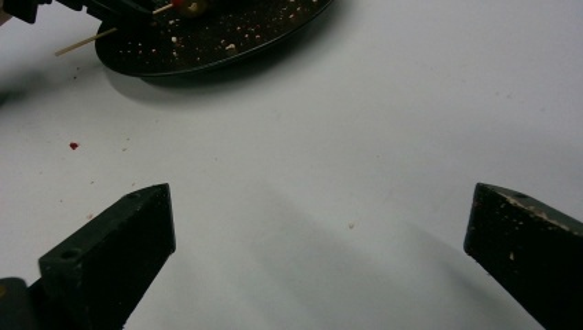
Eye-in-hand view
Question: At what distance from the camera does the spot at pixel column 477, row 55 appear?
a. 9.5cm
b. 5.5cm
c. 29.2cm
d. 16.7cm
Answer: d. 16.7cm

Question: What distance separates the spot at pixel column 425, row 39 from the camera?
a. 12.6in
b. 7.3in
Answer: b. 7.3in

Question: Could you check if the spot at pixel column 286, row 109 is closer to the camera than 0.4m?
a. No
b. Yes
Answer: b. Yes

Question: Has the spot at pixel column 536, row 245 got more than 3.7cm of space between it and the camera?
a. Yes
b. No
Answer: a. Yes

